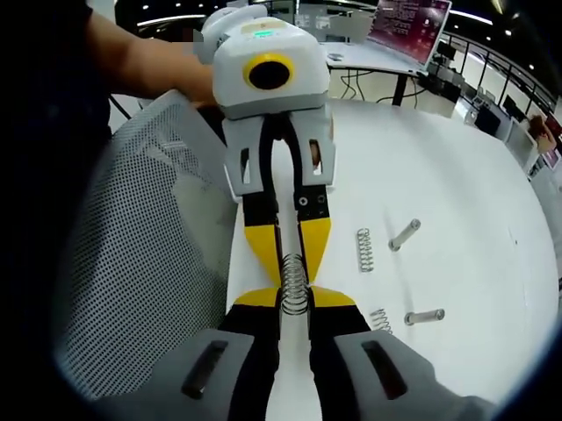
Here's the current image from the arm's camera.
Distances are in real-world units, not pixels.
As the crow flies, pixel (181, 224) to pixel (220, 146) is 13.3 centimeters.
As the crow flies, pixel (414, 112) to pixel (166, 274) is 69.3 centimeters.
Looking through the camera, pixel (181, 224) is about 19.8 centimeters away.
Along the camera's viewing axis, pixel (414, 112) is 42.7 centimeters out.
The estimated depth of pixel (166, 274) from the camera is 15.7 centimeters.
In this image, the depth of pixel (220, 146) is roughly 26.4 centimeters.
